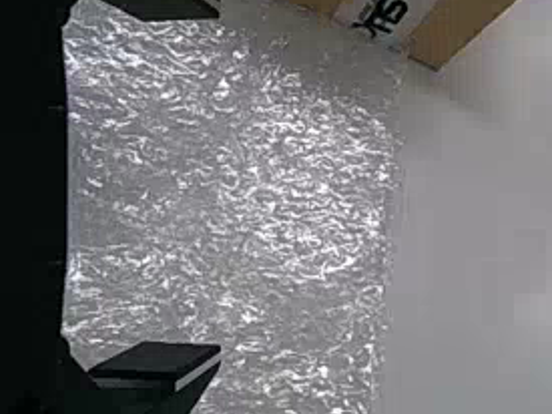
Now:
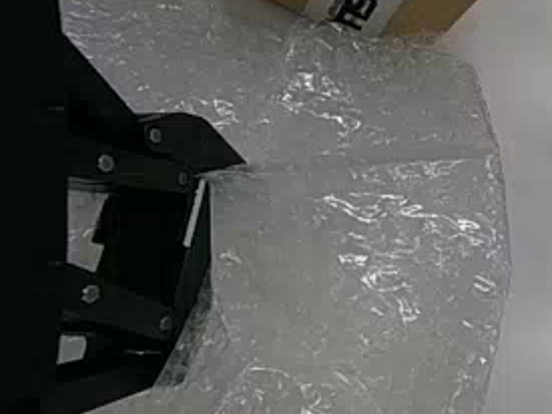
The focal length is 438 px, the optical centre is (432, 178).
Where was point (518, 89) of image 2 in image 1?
[541, 67]
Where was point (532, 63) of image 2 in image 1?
out of view
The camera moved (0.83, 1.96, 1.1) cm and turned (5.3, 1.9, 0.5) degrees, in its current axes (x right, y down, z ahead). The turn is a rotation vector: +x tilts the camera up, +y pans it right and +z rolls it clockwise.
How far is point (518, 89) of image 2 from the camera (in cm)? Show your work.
In image 1: (541, 67)
Lens distortion: small
Corrected for the turn = (541, 67) rotated by (-5.3, -1.9, -0.5) degrees = (523, 109)
Parallax in y = 109 − 89 = 20 px
Pixels from centre = 109 − 178 = -69 px
Depth = (focal length × move down − pixels from centre × move ahead) ÷ parallax = (438 × 1.96 − (-69) × 1.1) ÷ 20 = (858.48 − (-75.9)) ÷ 20 = 934.38 ÷ 20 = 46.7 cm
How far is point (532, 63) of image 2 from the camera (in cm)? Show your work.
In image 1: out of view, so can't triangulate
Estimated depth ≈ 50.4 cm
